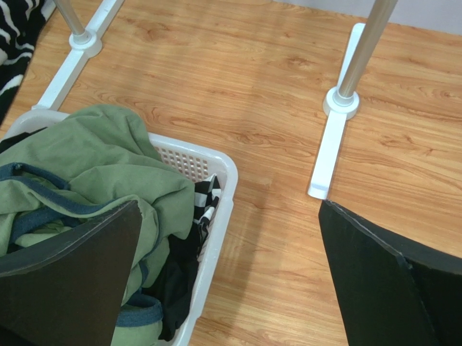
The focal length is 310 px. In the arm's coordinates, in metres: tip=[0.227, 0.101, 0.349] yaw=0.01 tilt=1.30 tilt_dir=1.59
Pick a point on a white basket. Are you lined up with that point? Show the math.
White basket: at (198, 161)
Where the gripper would land, going straight down: (241, 277)
Error right in the image ≈ -0.056 m
Error up in the image ≈ 0.146 m
Image right, in the arm's axes = (cos(yaw), sin(yaw)) = (cos(0.01), sin(0.01)) = (1.000, 0.010)
Image up, in the arm's axes = (-sin(yaw), cos(yaw)) = (-0.010, 1.000)
Move = error right × image right + error up × image up = -0.056 × (1.000, 0.010) + 0.146 × (-0.010, 1.000) = (-0.057, 0.145) m
New position = tip + move = (0.227, 0.101) + (-0.057, 0.145) = (0.170, 0.246) m
Length of the move = √((-0.057)² + 0.145²) = 0.156 m
Lined up (within 0.02 m)? 0.156 ≥ 0.02, so no
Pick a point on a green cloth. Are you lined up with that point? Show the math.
Green cloth: at (94, 149)
Where the gripper would land, going straight down: (241, 277)
Error right in the image ≈ -0.182 m
Error up in the image ≈ 0.140 m
Image right, in the arm's axes = (cos(yaw), sin(yaw)) = (cos(0.01), sin(0.01)) = (1.000, 0.010)
Image up, in the arm's axes = (-sin(yaw), cos(yaw)) = (-0.010, 1.000)
Move = error right × image right + error up × image up = -0.182 × (1.000, 0.010) + 0.140 × (-0.010, 1.000) = (-0.183, 0.138) m
New position = tip + move = (0.227, 0.101) + (-0.183, 0.138) = (0.044, 0.239) m
Length of the move = √((-0.183)² + 0.138²) = 0.229 m
Lined up (within 0.02 m)? 0.229 ≥ 0.02, so no
